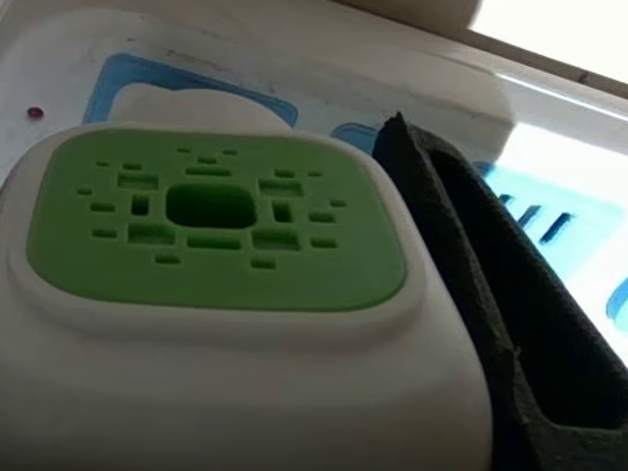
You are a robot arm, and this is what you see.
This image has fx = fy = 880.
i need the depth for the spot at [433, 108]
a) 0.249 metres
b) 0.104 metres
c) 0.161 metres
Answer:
c)
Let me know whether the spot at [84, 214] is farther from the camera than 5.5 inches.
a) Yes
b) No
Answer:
b)
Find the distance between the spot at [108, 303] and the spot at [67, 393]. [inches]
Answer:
0.3 inches.
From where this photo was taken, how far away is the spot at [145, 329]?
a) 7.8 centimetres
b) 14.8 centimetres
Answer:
a)
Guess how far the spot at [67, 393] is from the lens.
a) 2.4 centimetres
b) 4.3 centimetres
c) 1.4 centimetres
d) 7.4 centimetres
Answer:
d)
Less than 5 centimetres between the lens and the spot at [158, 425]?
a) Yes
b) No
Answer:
b)
